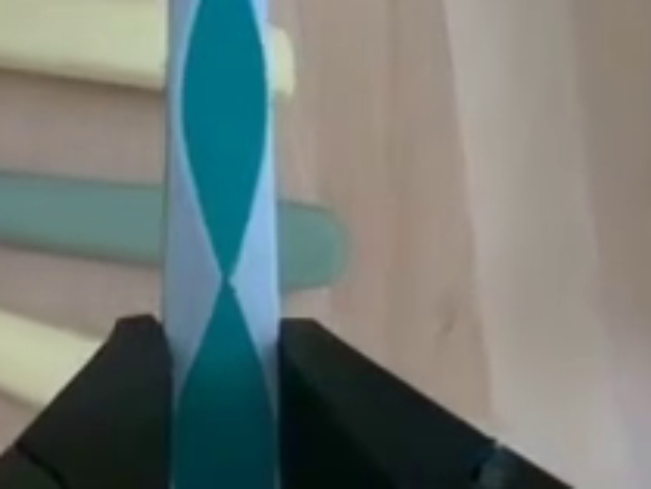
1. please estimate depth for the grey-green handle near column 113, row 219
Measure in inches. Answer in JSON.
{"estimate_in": 7.9}
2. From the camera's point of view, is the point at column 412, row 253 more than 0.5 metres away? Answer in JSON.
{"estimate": false}
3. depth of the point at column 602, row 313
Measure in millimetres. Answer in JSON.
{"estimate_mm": 295}
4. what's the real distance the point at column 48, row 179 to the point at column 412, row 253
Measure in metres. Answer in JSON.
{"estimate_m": 0.098}
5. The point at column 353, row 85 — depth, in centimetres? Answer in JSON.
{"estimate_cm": 25.0}
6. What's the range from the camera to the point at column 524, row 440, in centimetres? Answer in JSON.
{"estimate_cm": 27.1}
